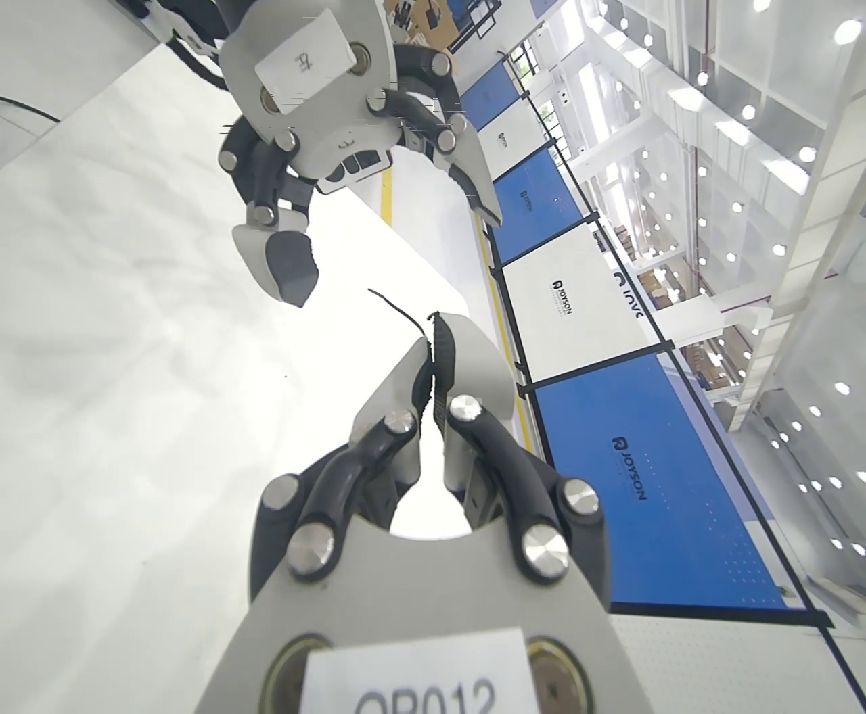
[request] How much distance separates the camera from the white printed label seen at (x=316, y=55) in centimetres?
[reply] 13
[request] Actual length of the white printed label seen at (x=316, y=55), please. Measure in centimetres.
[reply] 4
